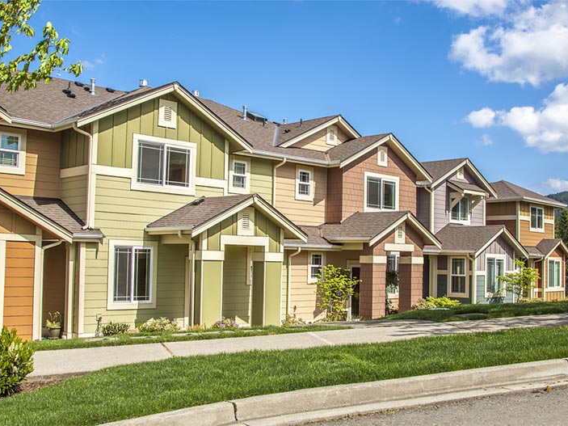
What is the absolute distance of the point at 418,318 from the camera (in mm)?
17556

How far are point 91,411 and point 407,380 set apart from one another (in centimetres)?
401

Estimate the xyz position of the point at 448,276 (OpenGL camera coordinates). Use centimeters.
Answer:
(734, -281, -2931)

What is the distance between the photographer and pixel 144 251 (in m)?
19.0

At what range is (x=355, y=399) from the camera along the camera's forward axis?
8280mm

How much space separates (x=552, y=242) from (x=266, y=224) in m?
22.4

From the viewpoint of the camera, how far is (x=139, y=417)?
23.5ft

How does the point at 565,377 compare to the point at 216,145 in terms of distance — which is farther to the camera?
the point at 216,145

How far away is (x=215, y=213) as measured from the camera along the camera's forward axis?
721 inches

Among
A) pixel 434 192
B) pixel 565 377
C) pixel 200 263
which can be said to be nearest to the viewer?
pixel 565 377

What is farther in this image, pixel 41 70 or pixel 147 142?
pixel 147 142

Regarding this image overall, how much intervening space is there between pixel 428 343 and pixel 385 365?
2.59 metres

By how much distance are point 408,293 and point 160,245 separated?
9.61 meters

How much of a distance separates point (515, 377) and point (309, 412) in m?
3.44

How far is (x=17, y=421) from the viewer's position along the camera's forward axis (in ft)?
23.7

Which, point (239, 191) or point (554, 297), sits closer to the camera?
point (239, 191)

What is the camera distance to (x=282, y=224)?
65.5ft

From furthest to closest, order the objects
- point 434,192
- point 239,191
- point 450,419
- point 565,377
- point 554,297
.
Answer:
point 554,297
point 434,192
point 239,191
point 565,377
point 450,419

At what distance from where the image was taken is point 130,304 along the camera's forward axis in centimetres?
1846

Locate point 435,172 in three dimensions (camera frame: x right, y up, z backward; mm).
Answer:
(7045, 1884, -30692)

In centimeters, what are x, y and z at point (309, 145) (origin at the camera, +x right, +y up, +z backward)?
(95, 255, -2514)

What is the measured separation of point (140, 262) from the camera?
743 inches

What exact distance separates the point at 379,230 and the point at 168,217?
7546mm
